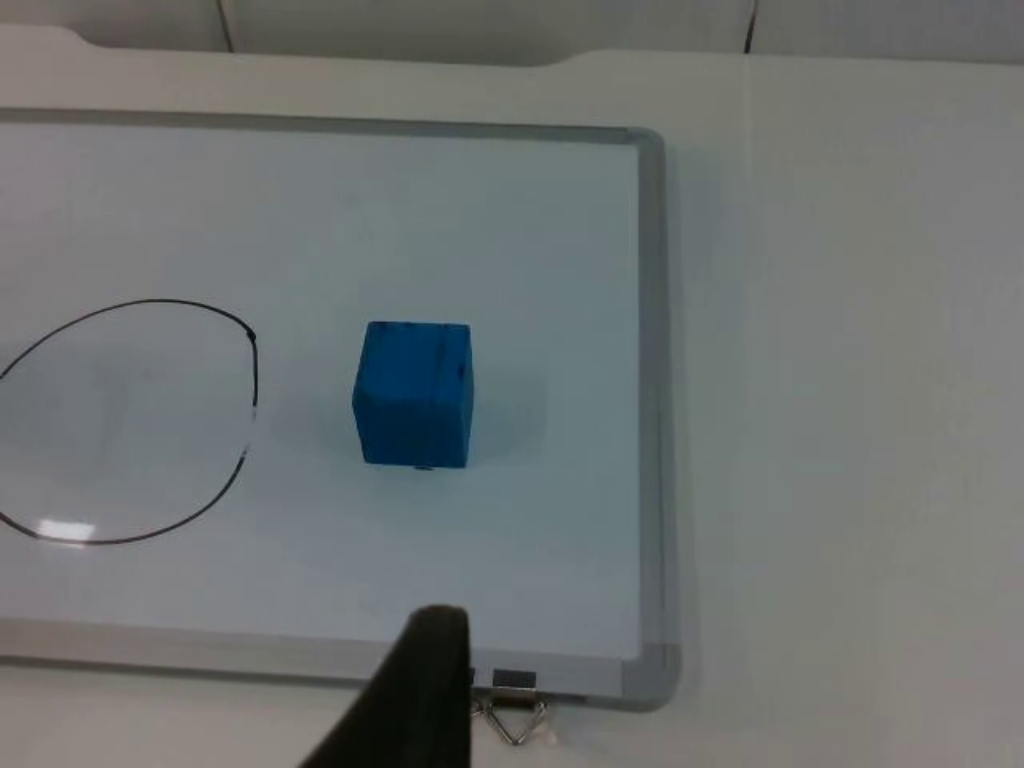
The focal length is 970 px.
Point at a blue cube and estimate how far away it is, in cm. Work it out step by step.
Pixel: (413, 396)
Edge pixels: (412, 322), (412, 466)
Apparent size = 466 - 322 = 144 px
Real size ~ 6.9 cm
Distance = focal length * real size / apparent size = 970 * 6.9 / 144 = 46.5 cm
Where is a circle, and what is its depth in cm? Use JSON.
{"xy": [130, 420], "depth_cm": 49.8}
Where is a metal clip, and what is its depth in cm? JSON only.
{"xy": [512, 704], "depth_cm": 40.3}
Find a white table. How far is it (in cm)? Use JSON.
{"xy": [848, 402], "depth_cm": 50.4}
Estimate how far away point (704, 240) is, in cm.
58.7
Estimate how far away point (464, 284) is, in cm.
55.8
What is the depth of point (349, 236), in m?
0.59
